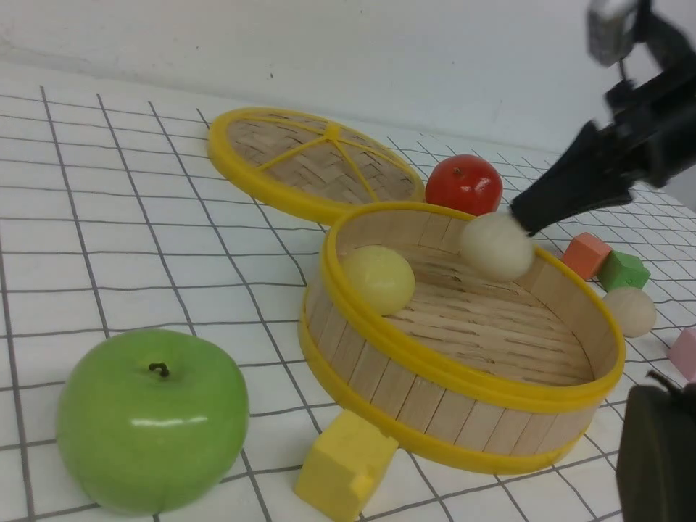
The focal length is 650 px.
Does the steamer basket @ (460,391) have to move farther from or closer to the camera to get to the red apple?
Farther
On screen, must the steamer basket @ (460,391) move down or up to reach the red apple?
Up
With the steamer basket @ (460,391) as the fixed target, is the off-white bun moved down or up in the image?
Down
